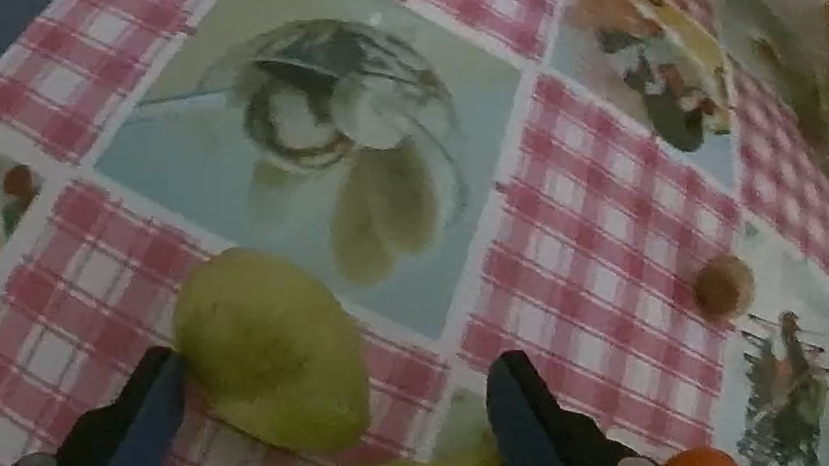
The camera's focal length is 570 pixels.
[request] Is the breadth of the green fruit near [272, 346] smaller than 5 cm? Reply YES or NO.
[reply] YES
[request] What depth does the camera see the green fruit near [272, 346] at? A rough figure will do. Reply in plain English.
[reply] 12 cm or so.
